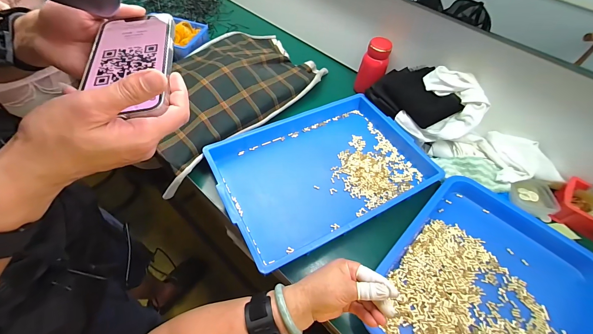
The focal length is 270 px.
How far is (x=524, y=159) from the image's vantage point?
0.58m

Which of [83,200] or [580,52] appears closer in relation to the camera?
[83,200]

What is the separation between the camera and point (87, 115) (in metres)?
0.18

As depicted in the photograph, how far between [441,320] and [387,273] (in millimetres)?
102

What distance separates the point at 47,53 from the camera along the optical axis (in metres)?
0.30

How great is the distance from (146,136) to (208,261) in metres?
1.22

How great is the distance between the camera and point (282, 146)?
25.06 inches

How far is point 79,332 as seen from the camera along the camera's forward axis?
39.3cm

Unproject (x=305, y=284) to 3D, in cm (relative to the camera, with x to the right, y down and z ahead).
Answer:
(1.2, 14.9, 34.6)

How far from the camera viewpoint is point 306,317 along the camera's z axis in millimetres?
346

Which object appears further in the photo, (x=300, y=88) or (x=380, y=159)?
(x=300, y=88)

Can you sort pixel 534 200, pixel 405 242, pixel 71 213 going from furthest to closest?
pixel 534 200 > pixel 405 242 > pixel 71 213

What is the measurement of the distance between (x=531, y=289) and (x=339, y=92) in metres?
0.61

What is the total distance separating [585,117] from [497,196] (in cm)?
32.7

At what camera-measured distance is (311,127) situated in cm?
67.8

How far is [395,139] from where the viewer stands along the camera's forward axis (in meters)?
0.66

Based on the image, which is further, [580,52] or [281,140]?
[580,52]

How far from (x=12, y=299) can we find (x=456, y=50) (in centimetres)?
86.2

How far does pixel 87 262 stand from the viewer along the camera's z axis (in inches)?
16.75

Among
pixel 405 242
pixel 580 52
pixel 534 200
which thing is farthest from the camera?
pixel 580 52

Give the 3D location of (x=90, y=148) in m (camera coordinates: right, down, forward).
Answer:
(-0.147, -0.013, 0.194)

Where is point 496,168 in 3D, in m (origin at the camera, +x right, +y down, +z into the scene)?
(0.435, 0.004, 0.592)

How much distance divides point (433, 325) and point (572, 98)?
2.115ft
